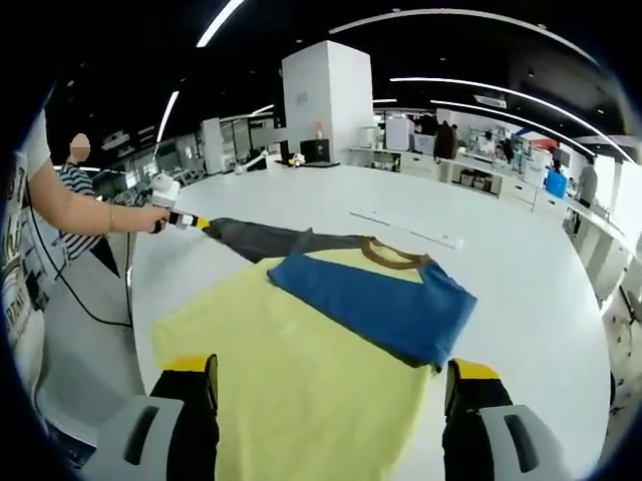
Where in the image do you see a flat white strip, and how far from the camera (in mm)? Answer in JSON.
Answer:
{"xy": [405, 225], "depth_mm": 481}

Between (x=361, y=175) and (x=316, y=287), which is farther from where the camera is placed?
(x=361, y=175)

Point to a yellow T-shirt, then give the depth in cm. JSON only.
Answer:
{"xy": [301, 351], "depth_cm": 22.8}

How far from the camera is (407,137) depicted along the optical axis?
2.02 meters

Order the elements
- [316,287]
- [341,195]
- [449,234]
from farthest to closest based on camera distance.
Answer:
[341,195] → [449,234] → [316,287]

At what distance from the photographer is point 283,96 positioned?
8.745ft

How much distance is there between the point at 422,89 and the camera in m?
4.18

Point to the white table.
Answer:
(522, 291)

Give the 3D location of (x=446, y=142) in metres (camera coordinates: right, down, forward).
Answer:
(1.243, -1.246, 1.734)

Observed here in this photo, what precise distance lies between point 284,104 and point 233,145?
3043 millimetres

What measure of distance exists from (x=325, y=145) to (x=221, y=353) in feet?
9.55

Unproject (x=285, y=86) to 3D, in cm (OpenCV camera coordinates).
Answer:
(-70.1, -281.9, 252.3)

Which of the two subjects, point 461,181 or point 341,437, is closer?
point 341,437

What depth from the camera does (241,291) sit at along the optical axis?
320 millimetres

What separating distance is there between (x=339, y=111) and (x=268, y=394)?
3.17 m

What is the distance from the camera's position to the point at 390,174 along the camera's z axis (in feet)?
3.20

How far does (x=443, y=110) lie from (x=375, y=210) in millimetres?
6854

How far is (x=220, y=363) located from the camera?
212 mm

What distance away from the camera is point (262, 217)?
0.58m

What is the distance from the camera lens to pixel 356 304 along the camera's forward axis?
0.928 ft
